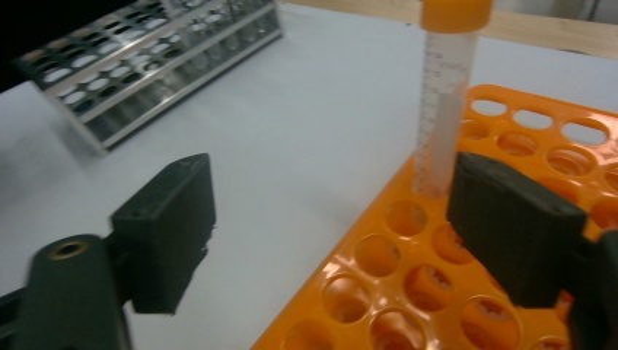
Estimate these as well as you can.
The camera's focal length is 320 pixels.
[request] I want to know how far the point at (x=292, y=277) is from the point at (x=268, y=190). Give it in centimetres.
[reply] 7.1 centimetres
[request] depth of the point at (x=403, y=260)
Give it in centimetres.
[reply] 12.9 centimetres
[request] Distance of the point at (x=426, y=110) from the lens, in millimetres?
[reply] 124 millimetres
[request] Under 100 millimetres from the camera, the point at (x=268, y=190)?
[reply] no
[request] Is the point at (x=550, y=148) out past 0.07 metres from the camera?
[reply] yes
